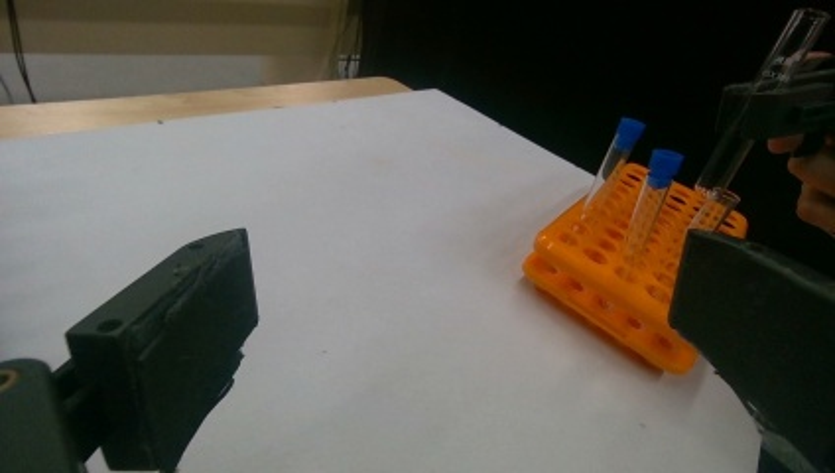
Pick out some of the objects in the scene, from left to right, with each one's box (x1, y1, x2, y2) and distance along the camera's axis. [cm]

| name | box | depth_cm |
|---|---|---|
| orange test tube rack | [522, 164, 748, 374] | 28.4 |
| test tube with blue cap | [581, 116, 646, 223] | 29.3 |
| test tube with blue cap | [624, 148, 683, 264] | 24.3 |

